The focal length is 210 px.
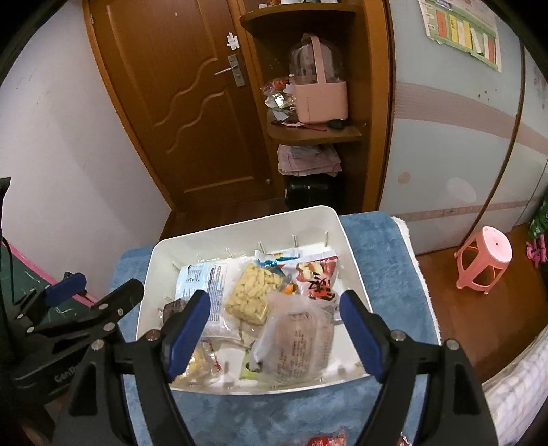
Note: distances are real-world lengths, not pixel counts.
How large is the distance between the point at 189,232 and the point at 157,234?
0.250 meters

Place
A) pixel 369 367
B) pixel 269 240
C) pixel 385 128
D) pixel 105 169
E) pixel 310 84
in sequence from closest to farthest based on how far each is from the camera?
pixel 369 367, pixel 269 240, pixel 385 128, pixel 310 84, pixel 105 169

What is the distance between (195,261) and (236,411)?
279mm

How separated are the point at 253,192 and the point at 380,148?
3.474 feet

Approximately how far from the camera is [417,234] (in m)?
0.862

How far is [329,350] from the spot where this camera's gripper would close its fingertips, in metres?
0.155

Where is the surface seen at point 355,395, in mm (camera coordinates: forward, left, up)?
(207, -109, -218)

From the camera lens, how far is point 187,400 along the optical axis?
0.761 ft

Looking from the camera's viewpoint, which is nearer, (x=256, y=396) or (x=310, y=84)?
(x=256, y=396)

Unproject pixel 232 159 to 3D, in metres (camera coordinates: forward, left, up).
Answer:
(1.266, 0.274, 0.490)

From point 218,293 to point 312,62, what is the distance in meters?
0.674

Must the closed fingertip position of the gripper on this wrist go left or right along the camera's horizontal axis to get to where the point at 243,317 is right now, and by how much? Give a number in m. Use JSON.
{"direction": "left", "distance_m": 0.045}

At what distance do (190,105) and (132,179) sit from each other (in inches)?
23.40

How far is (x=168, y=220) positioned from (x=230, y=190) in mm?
553

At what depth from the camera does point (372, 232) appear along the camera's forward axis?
37.0cm

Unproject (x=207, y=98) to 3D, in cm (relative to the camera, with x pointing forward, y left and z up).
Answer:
(94.0, 37.6, 75.6)

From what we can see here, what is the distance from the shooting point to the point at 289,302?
0.838 ft

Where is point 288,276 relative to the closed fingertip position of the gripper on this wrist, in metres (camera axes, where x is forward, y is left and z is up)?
(0.173, -0.020, -0.024)

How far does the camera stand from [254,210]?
4.833ft

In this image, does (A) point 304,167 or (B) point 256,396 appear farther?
(A) point 304,167

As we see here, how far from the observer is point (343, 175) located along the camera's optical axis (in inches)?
34.51

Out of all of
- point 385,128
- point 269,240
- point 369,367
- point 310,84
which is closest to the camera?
point 369,367

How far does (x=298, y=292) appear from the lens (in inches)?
10.83

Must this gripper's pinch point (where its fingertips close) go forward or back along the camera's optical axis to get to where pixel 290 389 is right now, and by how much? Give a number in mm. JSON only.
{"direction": "forward", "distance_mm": 42}

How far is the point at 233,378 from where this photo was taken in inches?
9.95

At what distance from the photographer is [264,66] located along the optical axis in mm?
797

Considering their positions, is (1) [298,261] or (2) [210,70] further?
(2) [210,70]
